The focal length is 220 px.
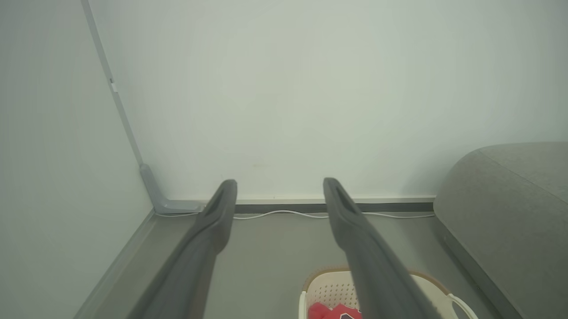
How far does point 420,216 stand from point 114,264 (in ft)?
3.372

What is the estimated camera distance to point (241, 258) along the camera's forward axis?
26.66 inches

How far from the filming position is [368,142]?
70.9 centimetres

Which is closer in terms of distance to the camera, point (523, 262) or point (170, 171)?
point (523, 262)

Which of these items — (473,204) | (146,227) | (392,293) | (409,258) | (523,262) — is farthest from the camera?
(146,227)

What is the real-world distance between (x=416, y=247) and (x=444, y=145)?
352 millimetres

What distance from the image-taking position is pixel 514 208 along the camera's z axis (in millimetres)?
426

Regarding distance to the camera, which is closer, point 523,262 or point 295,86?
point 523,262

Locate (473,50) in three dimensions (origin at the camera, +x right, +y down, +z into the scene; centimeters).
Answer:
(50.6, -31.9, 56.3)

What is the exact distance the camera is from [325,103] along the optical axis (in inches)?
25.30

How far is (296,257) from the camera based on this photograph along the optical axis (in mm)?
675

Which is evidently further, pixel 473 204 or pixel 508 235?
pixel 473 204

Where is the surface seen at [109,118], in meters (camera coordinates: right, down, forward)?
(-0.479, -0.136, 0.568)

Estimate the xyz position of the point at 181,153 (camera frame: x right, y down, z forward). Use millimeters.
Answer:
(-352, -51, 727)

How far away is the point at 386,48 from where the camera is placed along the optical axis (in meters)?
0.566

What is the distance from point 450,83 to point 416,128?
14.9cm

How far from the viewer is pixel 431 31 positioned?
54.3cm

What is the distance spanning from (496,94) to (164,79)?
974 millimetres

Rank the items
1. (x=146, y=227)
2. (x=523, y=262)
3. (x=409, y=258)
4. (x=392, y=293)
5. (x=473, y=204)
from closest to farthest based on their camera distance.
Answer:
1. (x=392, y=293)
2. (x=523, y=262)
3. (x=473, y=204)
4. (x=409, y=258)
5. (x=146, y=227)

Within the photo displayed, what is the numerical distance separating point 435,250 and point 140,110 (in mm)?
1030

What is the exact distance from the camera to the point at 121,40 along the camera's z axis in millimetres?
548

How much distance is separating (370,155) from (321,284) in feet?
1.478

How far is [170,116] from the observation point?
661 millimetres
